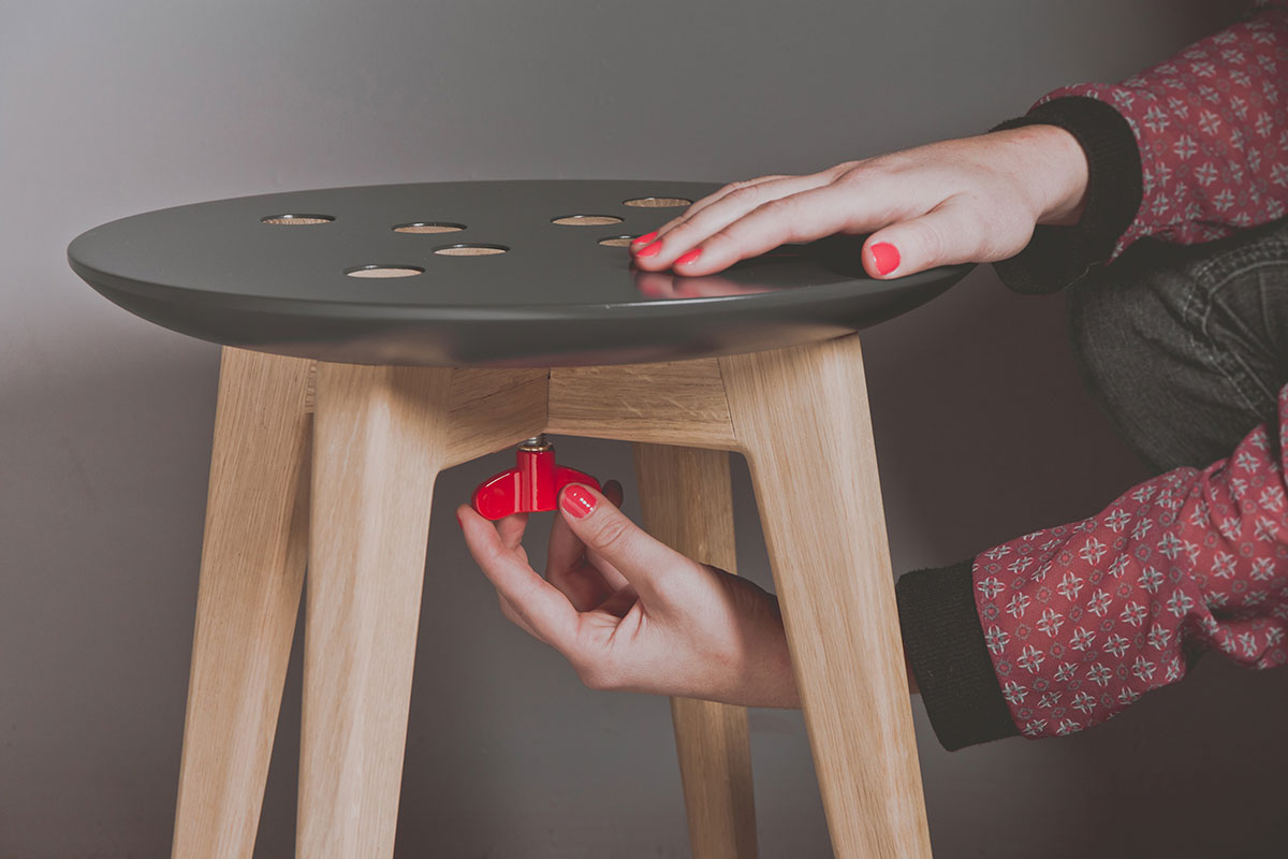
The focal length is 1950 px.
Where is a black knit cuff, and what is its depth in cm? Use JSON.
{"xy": [1101, 201], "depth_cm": 84.5}
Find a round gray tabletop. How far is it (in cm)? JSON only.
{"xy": [472, 276], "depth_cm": 73.1}
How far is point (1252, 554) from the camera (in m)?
0.787
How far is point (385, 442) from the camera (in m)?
0.730
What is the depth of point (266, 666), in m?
0.912
